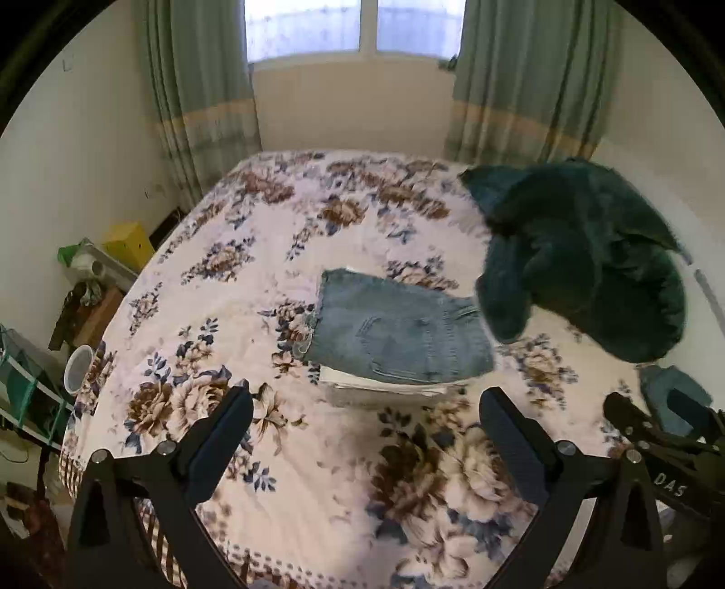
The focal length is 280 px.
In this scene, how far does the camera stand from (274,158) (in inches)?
48.13

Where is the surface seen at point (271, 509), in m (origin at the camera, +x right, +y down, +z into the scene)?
(-0.163, 0.353, 0.370)

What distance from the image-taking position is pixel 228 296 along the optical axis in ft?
2.17

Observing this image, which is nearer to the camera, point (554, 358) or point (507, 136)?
point (554, 358)

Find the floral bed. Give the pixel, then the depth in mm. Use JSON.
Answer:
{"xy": [272, 475], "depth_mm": 412}

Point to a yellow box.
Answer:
(129, 243)

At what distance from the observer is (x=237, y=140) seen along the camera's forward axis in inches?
54.52

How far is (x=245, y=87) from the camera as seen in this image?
3.670ft

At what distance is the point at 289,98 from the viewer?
4.023 ft

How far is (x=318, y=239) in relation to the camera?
804mm

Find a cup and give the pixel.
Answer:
[76,367]

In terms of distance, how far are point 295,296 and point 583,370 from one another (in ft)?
2.57

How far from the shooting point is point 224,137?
134.2cm

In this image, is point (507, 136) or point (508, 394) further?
point (507, 136)

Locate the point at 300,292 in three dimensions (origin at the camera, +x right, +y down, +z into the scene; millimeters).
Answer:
(-159, -37, 674)

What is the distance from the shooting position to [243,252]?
0.77 m

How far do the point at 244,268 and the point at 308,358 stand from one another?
0.45 m

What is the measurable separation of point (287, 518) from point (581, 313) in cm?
81.9

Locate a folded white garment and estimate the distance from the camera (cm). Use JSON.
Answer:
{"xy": [384, 384], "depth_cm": 42.7}

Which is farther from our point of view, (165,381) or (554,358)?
(554,358)

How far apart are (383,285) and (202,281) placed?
1.744 ft
